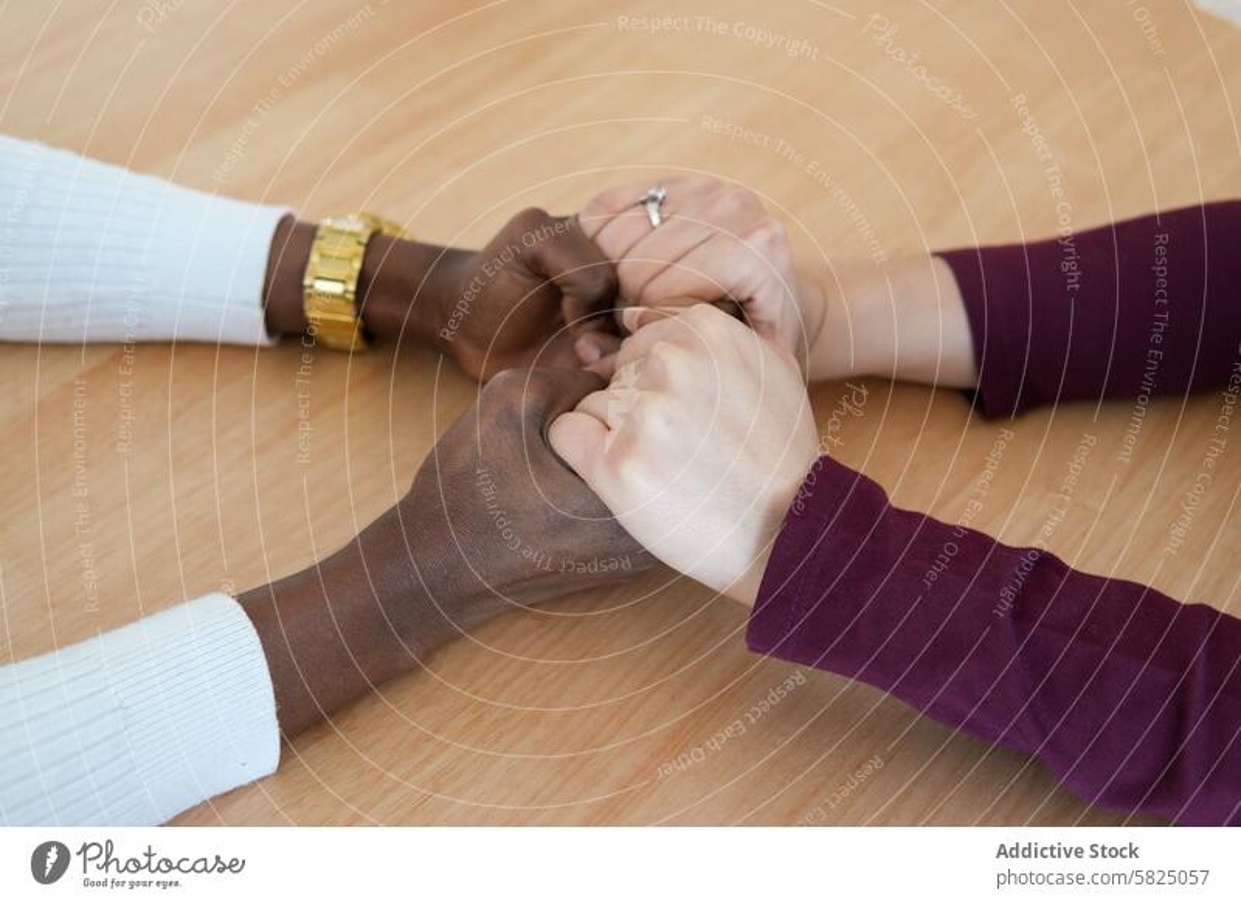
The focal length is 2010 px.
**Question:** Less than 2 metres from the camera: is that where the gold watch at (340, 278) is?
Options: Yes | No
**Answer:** Yes

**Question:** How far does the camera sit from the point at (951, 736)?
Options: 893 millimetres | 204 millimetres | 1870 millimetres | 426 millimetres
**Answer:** 893 millimetres

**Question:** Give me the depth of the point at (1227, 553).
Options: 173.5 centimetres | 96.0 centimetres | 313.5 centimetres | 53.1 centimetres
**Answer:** 96.0 centimetres

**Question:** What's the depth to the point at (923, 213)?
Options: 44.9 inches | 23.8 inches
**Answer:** 44.9 inches

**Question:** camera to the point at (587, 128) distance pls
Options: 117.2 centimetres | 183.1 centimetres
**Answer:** 117.2 centimetres

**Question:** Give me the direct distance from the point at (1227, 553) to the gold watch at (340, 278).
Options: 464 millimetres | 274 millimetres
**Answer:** 464 millimetres

